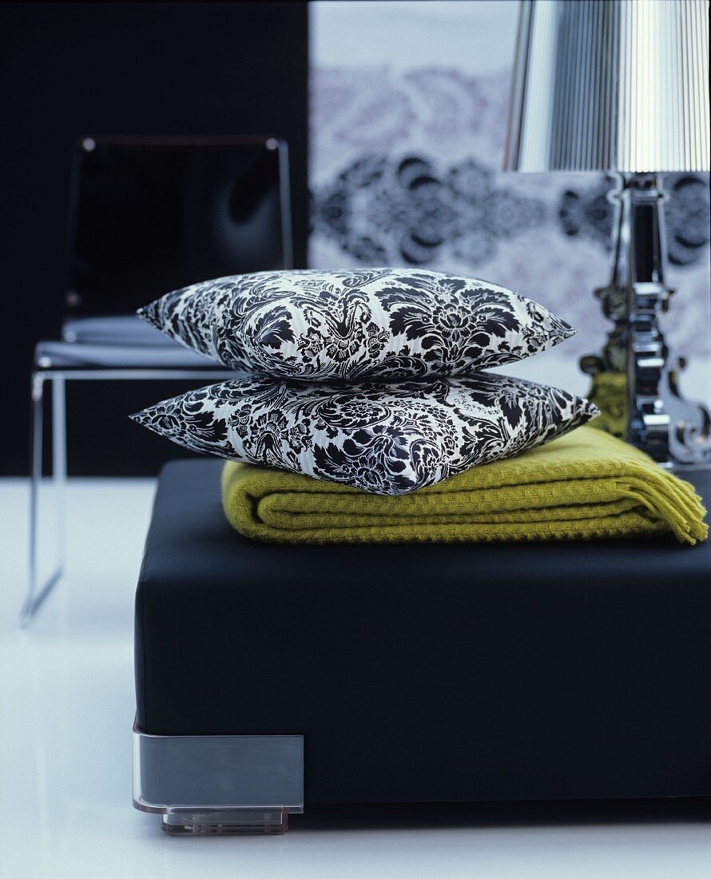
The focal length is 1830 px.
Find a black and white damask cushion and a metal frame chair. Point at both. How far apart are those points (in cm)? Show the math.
Black and white damask cushion: pixel (367, 427), depth ≈ 186.1 cm
Metal frame chair: pixel (105, 367), depth ≈ 268.9 cm
Difference across the image ≈ 39.2 cm
Depth difference = 268.9 − 186.1 = 82.8 cm
Total distance = √(difference across the image² + depth difference²) = √(39.2² + 82.8²) = 91.6 cm
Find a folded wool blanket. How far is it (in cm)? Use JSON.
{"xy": [479, 501], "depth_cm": 191.5}
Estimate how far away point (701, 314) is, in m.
3.806
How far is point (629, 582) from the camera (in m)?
1.879
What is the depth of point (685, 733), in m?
1.897
